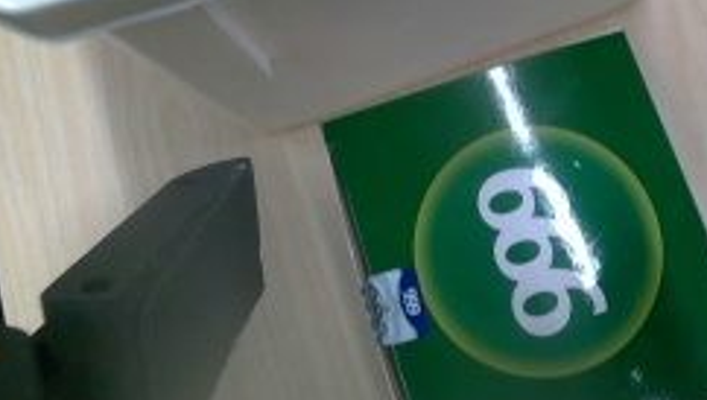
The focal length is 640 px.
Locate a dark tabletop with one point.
Not in view
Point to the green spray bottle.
Not found
